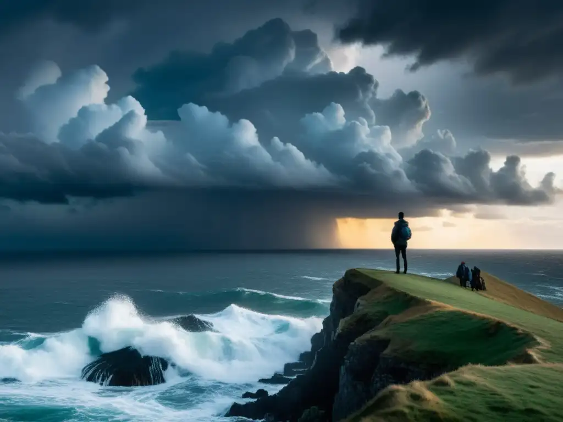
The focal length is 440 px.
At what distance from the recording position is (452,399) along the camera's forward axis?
7602 mm

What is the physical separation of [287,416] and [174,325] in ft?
100

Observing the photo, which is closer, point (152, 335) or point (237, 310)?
point (152, 335)

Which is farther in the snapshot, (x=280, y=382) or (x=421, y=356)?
(x=280, y=382)

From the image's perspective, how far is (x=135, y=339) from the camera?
40.7m

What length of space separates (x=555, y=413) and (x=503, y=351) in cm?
526

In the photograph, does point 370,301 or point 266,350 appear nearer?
point 370,301

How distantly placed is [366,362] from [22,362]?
115 ft

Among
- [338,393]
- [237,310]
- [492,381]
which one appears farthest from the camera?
[237,310]

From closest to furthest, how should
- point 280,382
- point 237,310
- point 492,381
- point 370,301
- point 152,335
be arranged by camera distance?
point 492,381 → point 370,301 → point 280,382 → point 152,335 → point 237,310

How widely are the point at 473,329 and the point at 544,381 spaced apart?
212 inches

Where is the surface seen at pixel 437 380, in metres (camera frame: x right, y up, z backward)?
(3.04, -3.30, -8.52)

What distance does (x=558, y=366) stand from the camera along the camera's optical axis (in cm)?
965

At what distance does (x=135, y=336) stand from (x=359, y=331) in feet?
93.8

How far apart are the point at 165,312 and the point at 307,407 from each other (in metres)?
54.6

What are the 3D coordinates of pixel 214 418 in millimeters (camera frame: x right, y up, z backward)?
(-4049, -12579, -26500)

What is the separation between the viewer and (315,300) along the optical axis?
77250mm

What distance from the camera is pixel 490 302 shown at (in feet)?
66.7

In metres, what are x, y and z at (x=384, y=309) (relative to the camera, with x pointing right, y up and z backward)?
(4.52, -4.32, -19.27)

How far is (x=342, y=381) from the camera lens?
1678 cm

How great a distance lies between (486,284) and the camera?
2852cm

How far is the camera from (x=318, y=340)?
4122 cm

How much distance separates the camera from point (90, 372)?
1410 inches
